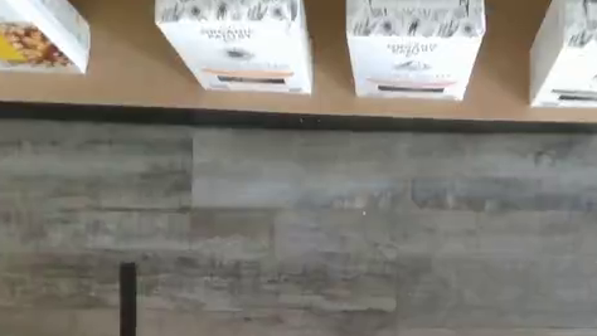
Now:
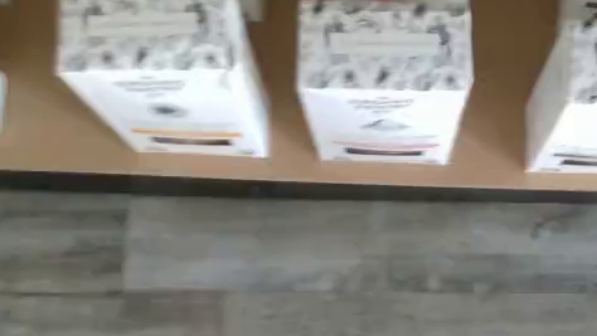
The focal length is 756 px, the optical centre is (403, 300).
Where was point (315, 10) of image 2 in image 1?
out of view
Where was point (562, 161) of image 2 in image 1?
[559, 97]
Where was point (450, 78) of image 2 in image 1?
[467, 27]
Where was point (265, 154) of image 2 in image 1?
[310, 91]
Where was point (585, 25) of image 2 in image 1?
out of view
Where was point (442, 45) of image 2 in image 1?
[462, 0]
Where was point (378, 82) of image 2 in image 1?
[410, 30]
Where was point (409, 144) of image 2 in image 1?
[433, 82]
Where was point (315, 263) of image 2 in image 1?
[351, 184]
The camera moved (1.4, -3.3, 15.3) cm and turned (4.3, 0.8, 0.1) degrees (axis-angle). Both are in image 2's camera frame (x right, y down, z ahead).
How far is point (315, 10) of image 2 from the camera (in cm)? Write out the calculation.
Same point in image 1: out of view, so can't triangulate
Depth ≈ 53.9 cm
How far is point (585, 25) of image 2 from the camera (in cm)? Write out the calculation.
Same point in image 1: out of view, so can't triangulate
Depth ≈ 53.8 cm
